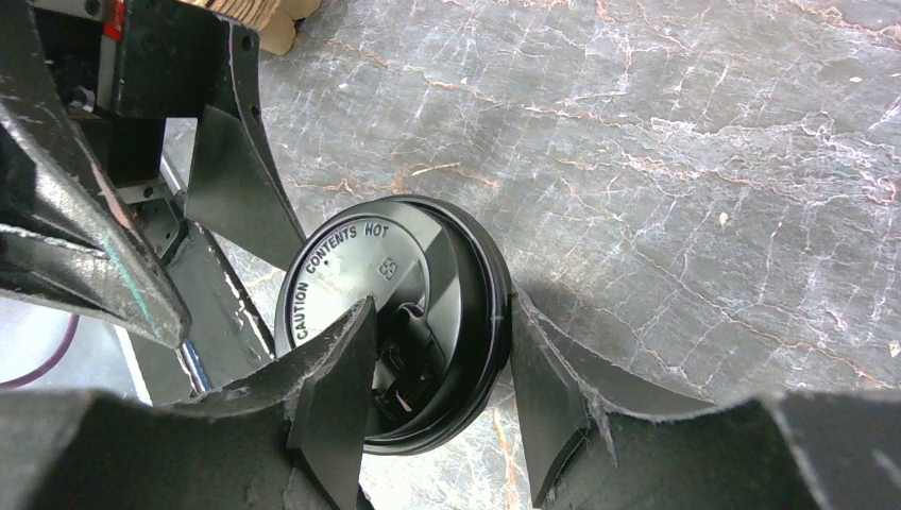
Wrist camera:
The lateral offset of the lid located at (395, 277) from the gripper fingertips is 1.6 centimetres to the left.
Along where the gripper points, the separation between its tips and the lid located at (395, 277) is 0.9 centimetres.
